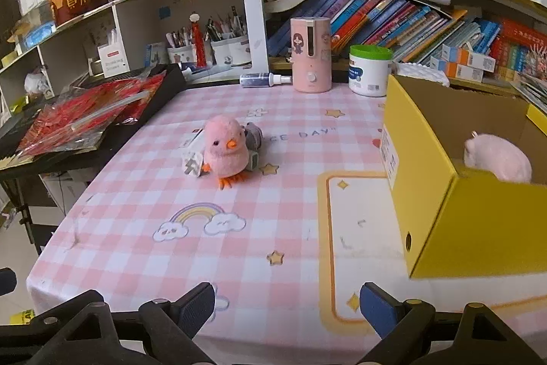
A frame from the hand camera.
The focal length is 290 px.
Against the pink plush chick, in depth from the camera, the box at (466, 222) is closer.
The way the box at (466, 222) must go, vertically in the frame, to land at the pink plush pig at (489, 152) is up.
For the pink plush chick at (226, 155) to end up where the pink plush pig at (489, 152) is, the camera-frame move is 0.331 meters right, 0.014 meters up and 0.026 meters back.
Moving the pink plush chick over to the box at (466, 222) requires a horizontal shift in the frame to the right.
